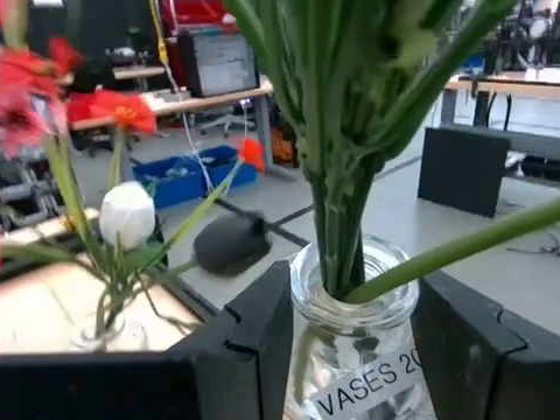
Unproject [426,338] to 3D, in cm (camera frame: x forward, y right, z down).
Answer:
(8.4, 3.4, 3.0)

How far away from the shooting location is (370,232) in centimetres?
236.0

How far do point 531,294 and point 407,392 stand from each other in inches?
78.39

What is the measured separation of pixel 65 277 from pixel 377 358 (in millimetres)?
651

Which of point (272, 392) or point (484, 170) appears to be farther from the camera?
point (484, 170)

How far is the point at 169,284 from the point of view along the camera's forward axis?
1.834ft

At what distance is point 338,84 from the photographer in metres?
0.07

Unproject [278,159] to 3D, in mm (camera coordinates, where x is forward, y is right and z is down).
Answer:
(3638, -7, -486)

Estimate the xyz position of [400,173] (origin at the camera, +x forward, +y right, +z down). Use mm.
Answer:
(3191, 1049, -318)

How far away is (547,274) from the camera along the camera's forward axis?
1785 mm

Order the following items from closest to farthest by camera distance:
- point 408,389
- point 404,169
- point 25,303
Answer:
point 408,389
point 25,303
point 404,169

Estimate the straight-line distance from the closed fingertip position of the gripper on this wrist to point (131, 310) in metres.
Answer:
0.49

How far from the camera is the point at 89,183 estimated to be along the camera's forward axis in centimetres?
332.6

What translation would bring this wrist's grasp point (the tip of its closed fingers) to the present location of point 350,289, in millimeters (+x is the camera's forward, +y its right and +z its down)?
(-17, -3, 1)

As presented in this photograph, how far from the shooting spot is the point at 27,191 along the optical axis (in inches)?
86.36

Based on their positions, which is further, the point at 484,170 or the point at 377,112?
the point at 484,170

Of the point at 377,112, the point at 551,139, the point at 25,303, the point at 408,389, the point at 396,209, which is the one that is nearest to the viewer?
the point at 377,112

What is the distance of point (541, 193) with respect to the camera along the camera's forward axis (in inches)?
100.89

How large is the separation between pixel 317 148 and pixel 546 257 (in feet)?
7.71

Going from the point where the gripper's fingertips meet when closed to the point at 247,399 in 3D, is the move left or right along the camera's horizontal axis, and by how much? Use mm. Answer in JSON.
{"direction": "left", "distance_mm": 25}

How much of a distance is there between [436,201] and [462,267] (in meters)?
0.78

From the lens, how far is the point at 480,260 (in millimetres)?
1962

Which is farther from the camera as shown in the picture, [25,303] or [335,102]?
[25,303]

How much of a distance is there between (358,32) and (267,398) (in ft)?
0.21

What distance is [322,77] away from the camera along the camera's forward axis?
6.6 centimetres

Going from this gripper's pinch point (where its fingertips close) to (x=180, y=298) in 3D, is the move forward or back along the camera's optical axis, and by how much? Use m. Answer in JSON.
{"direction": "forward", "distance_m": 0.429}

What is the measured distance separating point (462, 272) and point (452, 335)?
2.06m
